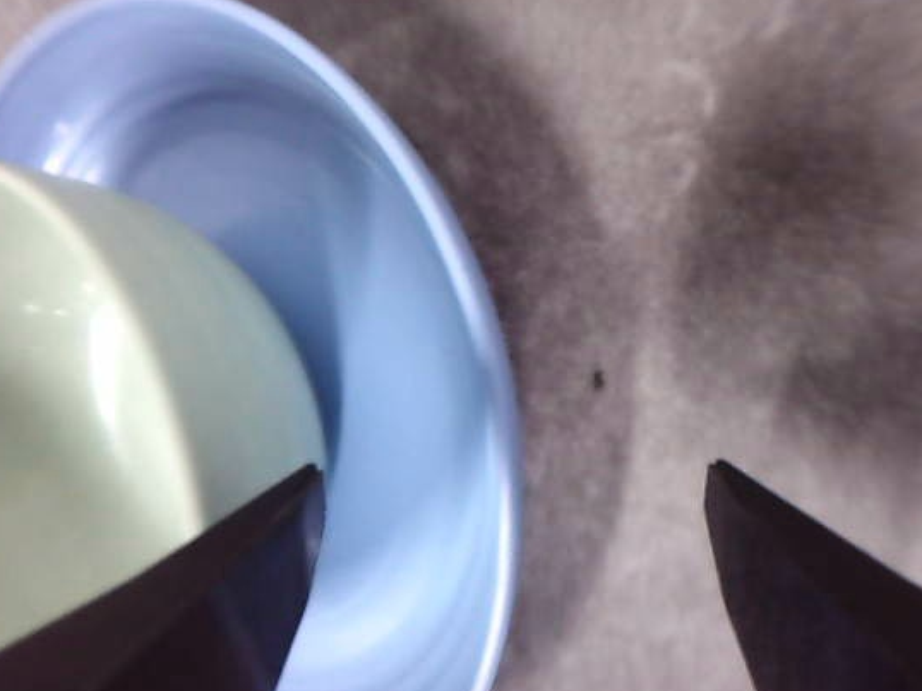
Query: Is the gap between the fingertips and the blue plate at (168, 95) smaller than 20 centimeters?
Result: yes
Query: Is the bowl at (89, 347) positioned to the left or right of the gripper in this frame?
Result: left
Query: How far ahead of your fingertips is the bowl at (89, 347), counting only the way the gripper faces? Round it.
Result: 9 centimeters
